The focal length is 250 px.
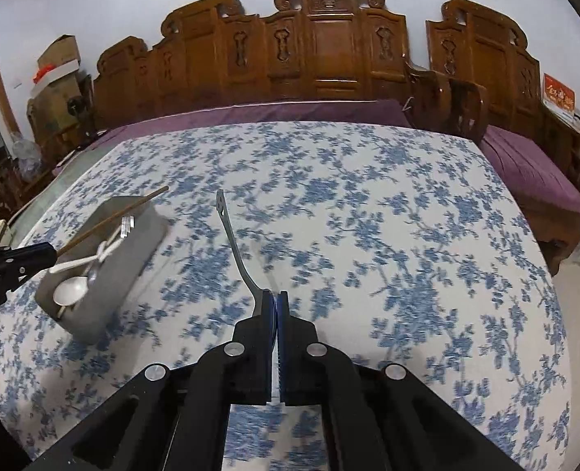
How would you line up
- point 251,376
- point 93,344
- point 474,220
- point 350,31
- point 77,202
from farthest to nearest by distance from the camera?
point 350,31, point 77,202, point 474,220, point 93,344, point 251,376

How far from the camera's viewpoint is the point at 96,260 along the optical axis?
270mm

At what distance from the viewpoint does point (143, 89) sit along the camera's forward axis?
121.2cm

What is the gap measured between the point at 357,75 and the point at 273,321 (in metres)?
1.190

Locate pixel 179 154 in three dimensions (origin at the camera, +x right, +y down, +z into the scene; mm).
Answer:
(-250, -186, 516)

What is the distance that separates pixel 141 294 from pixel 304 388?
26.2 centimetres

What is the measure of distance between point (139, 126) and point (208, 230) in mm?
1376

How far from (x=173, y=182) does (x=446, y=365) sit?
49.0cm

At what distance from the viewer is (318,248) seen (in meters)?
0.284

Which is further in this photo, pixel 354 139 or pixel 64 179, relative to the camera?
pixel 64 179

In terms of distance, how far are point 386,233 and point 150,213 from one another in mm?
298

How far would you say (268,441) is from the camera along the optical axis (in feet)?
0.483

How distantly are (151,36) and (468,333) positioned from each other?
187.5 centimetres

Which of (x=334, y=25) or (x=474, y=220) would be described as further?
(x=334, y=25)

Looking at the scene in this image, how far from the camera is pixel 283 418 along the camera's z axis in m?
0.161

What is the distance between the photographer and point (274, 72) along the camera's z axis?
40.90 inches

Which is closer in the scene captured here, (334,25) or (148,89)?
(334,25)

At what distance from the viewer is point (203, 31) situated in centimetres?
96.6

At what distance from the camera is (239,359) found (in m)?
0.074

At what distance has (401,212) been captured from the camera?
1.027 feet

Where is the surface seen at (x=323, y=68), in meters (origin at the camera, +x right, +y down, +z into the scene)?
(0.166, -0.773, 0.979)

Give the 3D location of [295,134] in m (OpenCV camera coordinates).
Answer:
(0.014, -0.215, 0.510)

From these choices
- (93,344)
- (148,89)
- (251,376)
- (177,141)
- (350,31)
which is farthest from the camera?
(148,89)
